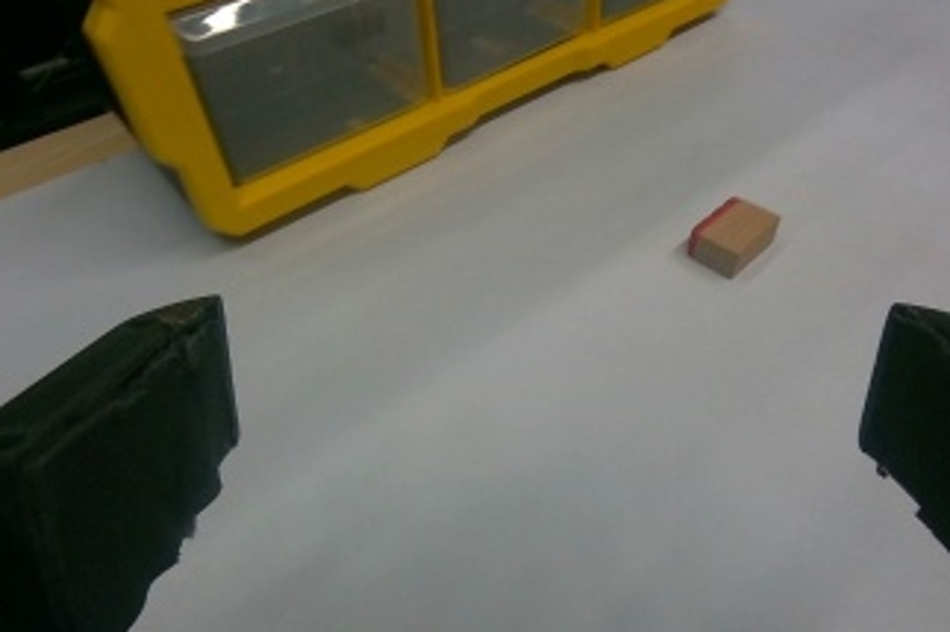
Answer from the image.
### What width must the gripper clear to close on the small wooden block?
2.6 cm

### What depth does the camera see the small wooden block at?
27.7 cm

